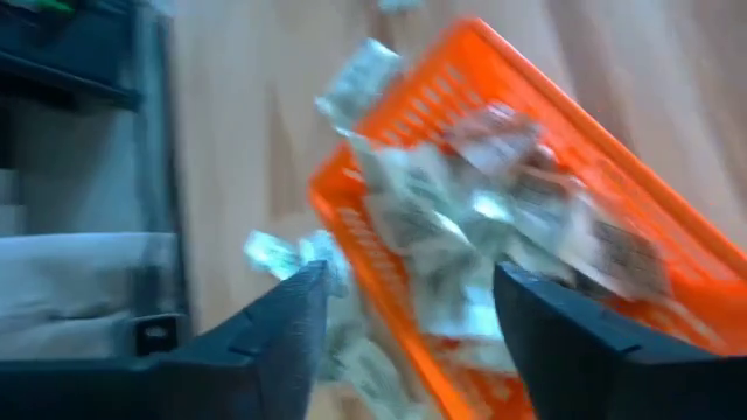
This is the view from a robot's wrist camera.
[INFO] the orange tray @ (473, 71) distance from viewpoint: 18.5 cm
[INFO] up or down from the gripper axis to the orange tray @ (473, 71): up
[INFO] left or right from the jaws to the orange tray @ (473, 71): right
